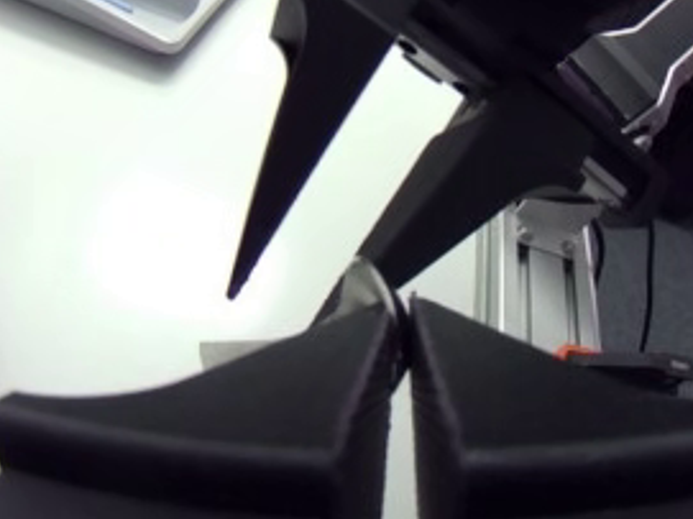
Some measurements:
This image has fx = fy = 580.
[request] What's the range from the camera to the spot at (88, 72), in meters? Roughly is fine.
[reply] Close to 0.42 m.
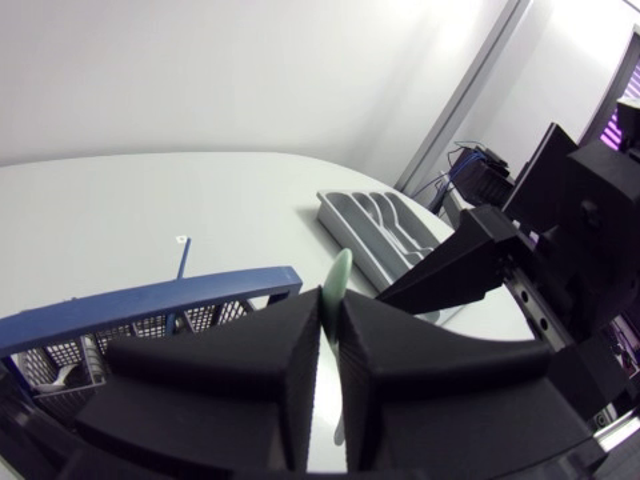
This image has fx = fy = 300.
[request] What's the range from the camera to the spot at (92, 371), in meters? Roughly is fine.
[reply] Close to 0.17 m.
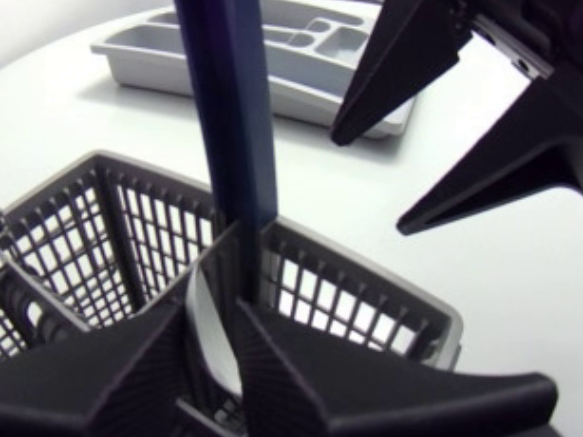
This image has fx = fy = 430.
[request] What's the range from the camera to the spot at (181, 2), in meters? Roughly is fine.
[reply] Close to 0.08 m.
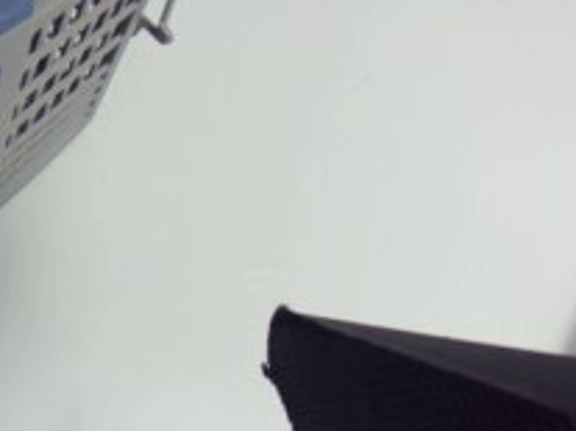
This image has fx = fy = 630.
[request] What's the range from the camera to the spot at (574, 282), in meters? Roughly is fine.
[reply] Close to 0.33 m.
